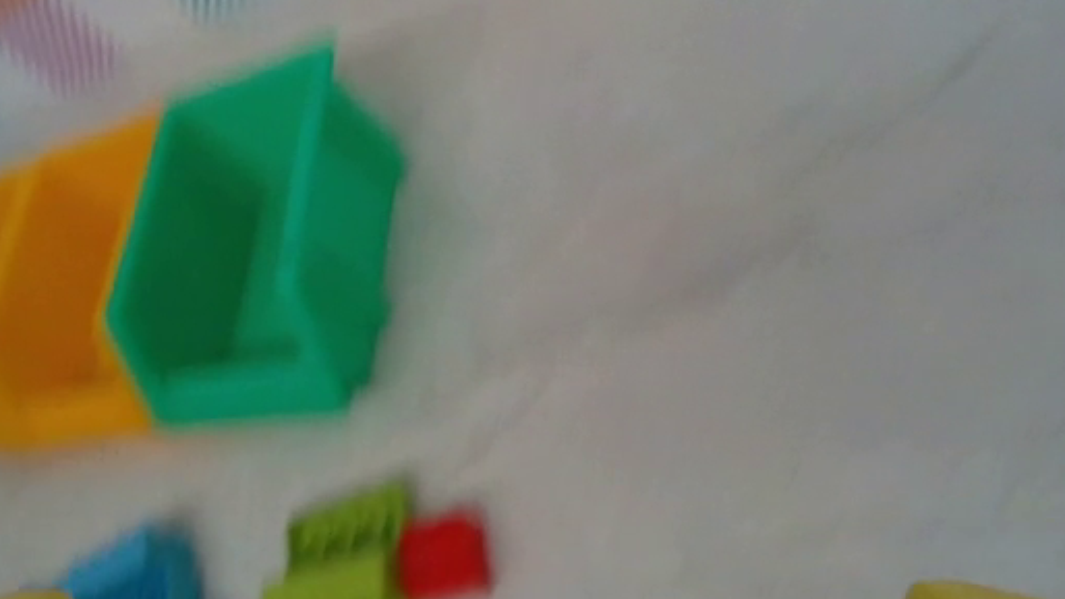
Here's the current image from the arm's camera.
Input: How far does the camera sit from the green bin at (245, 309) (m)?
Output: 0.472m
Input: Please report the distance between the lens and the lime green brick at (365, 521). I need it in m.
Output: 0.352m
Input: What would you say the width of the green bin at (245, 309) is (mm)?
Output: 134mm
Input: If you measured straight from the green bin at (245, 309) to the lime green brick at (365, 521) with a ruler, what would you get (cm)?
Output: 17.4cm
